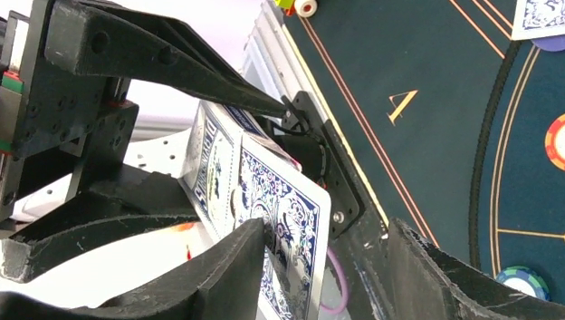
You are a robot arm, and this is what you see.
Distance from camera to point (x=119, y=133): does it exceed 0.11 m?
Yes.
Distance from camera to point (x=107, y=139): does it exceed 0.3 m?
No.
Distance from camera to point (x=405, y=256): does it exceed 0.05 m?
Yes.
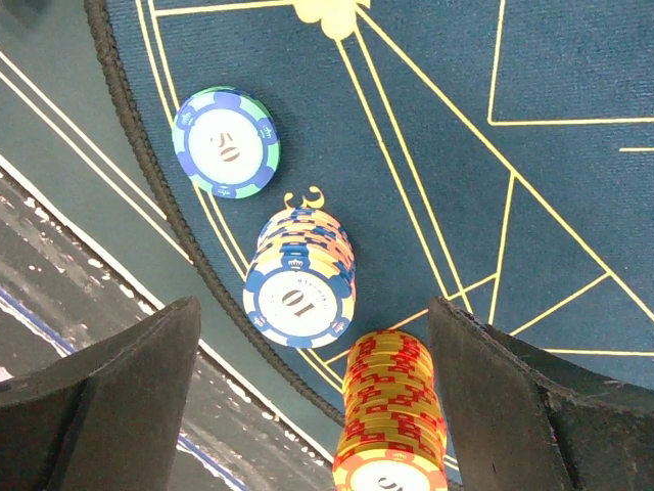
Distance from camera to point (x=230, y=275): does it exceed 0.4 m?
No.
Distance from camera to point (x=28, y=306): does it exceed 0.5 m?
No.
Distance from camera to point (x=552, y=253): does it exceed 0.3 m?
No.
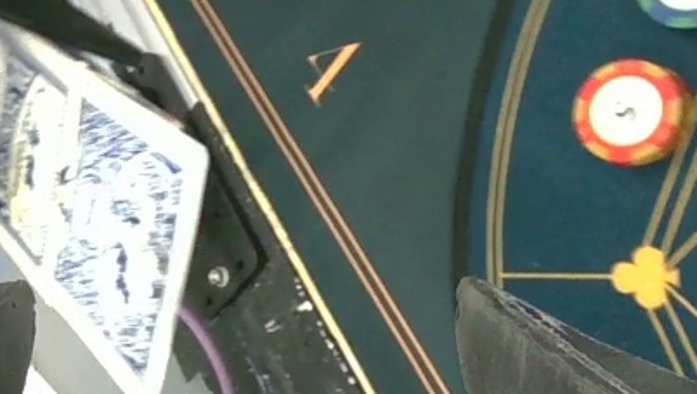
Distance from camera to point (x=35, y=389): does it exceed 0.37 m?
Yes.
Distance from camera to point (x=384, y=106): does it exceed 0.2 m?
Yes.
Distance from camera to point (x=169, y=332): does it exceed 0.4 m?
No.
